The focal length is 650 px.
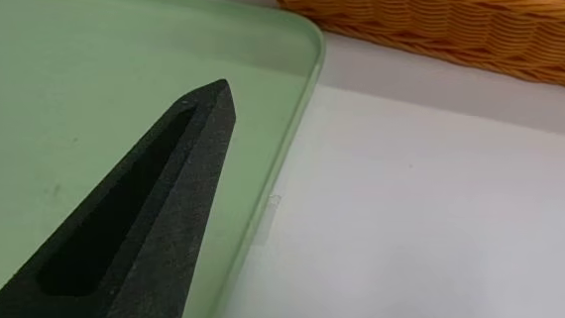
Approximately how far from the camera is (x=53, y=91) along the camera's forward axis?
1.324ft

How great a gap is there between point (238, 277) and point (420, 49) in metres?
0.183

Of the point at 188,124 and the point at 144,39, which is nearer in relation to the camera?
the point at 188,124

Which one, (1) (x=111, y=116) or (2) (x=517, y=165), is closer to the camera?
(2) (x=517, y=165)

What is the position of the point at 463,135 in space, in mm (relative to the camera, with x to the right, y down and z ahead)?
(106, -14, 365)

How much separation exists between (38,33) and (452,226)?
28.2 cm

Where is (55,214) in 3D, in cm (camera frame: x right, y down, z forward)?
(-11.0, 2.7, 35.3)

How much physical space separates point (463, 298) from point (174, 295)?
0.236 meters

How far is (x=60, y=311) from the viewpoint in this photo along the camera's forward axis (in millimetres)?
79

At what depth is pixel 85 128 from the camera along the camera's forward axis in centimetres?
38.5

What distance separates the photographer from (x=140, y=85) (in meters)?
0.402

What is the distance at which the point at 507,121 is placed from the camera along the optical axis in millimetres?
370

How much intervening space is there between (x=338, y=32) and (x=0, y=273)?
0.230m

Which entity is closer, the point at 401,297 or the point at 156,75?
the point at 401,297

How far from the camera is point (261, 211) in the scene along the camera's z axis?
34.1 centimetres

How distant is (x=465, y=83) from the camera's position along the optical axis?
0.391 metres

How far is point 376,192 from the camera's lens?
0.347m

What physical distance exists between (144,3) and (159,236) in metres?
0.379

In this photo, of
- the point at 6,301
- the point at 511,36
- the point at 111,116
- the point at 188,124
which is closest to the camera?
the point at 6,301

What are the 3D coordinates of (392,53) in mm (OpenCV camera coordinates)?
(71, -69, 410)

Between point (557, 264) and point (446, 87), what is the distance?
0.432 feet

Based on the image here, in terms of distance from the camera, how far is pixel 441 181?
347 mm

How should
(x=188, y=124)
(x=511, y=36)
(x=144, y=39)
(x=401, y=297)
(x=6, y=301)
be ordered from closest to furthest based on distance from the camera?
(x=6, y=301) < (x=188, y=124) < (x=401, y=297) < (x=511, y=36) < (x=144, y=39)
